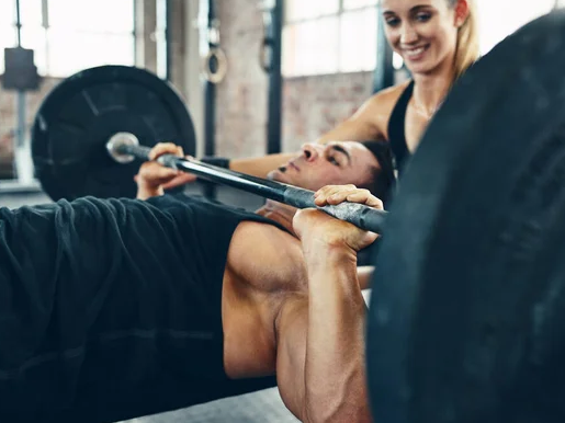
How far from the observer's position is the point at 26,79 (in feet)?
18.0

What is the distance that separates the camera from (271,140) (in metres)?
4.65

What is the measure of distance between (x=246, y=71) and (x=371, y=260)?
4.75 m

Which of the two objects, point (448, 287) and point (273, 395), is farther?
point (273, 395)

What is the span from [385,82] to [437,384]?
130 inches

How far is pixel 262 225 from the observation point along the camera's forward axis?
60.2 inches

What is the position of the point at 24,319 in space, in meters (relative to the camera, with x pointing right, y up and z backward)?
(-0.50, -0.21, -1.25)

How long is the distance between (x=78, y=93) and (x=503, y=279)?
223cm

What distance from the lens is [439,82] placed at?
83.5 inches

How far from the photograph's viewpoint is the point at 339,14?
5.59 meters

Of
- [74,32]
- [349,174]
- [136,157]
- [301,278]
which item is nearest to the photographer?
[301,278]

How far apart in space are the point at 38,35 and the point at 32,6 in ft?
0.99

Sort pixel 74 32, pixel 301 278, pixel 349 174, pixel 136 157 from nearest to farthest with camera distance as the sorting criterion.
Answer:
pixel 301 278
pixel 349 174
pixel 136 157
pixel 74 32

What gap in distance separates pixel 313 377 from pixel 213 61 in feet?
14.4

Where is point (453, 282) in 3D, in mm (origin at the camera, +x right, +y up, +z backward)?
(162, -67, -604)

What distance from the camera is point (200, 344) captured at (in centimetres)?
142

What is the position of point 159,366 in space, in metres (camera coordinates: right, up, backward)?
(-0.27, -0.34, -1.42)

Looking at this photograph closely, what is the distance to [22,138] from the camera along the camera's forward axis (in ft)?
18.6

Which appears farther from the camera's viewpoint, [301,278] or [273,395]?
[273,395]

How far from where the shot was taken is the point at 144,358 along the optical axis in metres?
1.38

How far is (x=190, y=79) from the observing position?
7400mm

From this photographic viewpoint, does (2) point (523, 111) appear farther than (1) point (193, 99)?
No

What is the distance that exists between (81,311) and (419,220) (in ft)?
2.97
